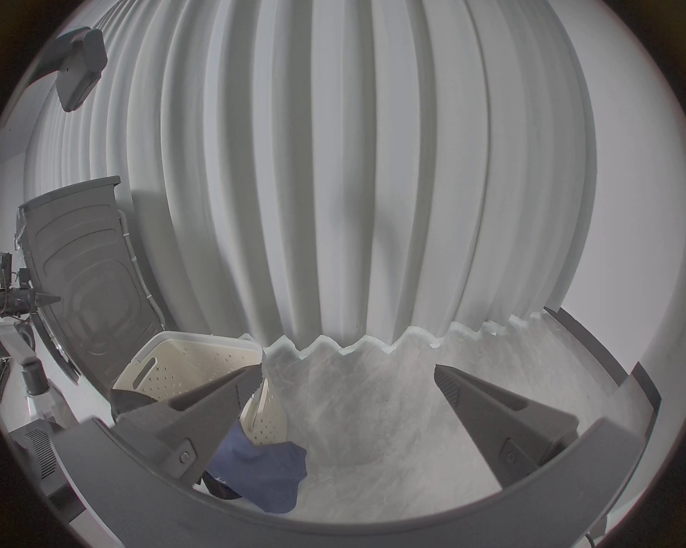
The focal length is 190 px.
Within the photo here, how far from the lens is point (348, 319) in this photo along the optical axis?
72.8 centimetres

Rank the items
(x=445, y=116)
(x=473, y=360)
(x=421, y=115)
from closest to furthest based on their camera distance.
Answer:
(x=421, y=115) < (x=445, y=116) < (x=473, y=360)

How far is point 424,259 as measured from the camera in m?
0.707

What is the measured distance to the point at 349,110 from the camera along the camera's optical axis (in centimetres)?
41.1

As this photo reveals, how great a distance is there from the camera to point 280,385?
2.074 feet

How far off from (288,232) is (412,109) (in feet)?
1.732

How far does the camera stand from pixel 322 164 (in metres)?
0.520

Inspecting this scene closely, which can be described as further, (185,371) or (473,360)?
(473,360)

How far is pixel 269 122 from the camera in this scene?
0.402 metres

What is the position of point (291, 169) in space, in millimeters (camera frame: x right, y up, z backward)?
(-153, 307, -492)

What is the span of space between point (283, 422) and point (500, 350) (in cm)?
97.8

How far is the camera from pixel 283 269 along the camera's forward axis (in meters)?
0.605

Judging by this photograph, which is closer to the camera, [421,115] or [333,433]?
[421,115]

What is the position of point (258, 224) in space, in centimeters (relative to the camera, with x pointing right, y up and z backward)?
(-29.8, 17.1, -60.3)

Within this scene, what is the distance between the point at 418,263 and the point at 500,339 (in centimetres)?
65.9

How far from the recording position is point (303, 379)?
66.2 cm

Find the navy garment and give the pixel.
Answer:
(264,472)

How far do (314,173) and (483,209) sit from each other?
0.649 meters
